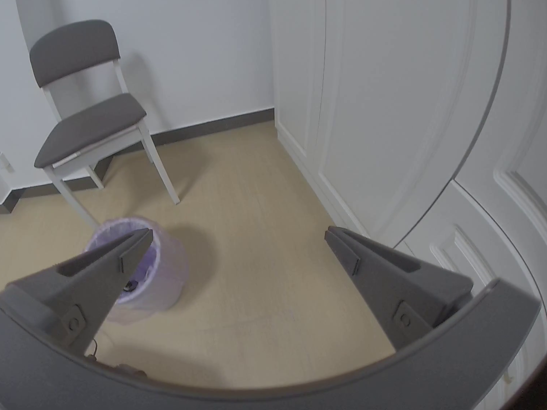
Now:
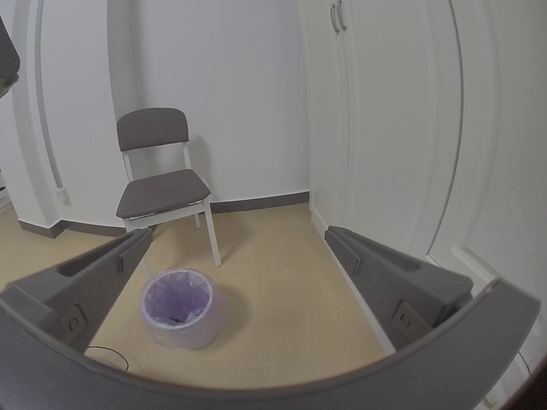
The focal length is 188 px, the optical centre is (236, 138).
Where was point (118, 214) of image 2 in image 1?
[36, 164]
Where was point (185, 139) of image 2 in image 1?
[114, 56]
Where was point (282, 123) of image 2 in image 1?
[238, 27]
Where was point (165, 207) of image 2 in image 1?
[88, 142]
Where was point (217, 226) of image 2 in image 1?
[169, 158]
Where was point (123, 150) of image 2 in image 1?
[42, 85]
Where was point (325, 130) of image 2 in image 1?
[292, 23]
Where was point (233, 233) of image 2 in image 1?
[191, 162]
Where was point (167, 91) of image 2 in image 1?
[90, 4]
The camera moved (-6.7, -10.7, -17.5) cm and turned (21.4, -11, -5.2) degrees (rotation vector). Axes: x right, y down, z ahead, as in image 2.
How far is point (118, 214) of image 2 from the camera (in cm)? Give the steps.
Same point in image 1: (36, 164)
Lens distortion: too large to triangulate
Depth by eye: about 60.8 cm
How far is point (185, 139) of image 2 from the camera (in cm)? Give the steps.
Same point in image 1: (114, 56)
Lens distortion: too large to triangulate
Depth by eye: about 103.7 cm
